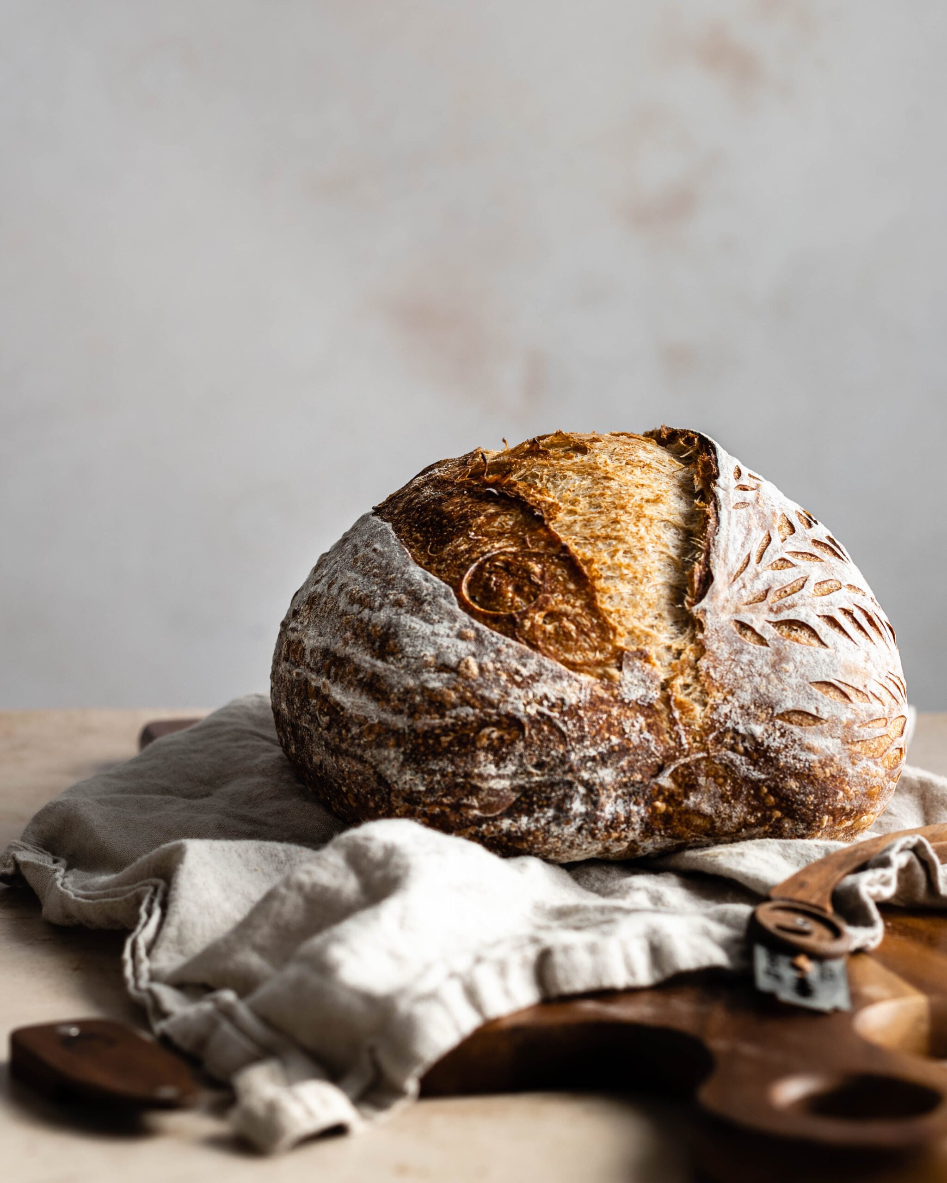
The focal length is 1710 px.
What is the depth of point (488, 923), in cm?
50.6
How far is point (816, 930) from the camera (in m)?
0.497
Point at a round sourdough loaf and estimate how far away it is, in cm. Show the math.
Position in the image: (594, 654)
Endpoints: (277, 645), (897, 668)
Apparent span = sqrt((897 - 277)^2 + (668 - 645)^2) = 620 px
Actual span ≈ 22.0 cm
Depth = focal length * actual span / apparent span = 1710 * 22.0 / 620 = 60.7 cm
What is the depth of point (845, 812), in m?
0.615
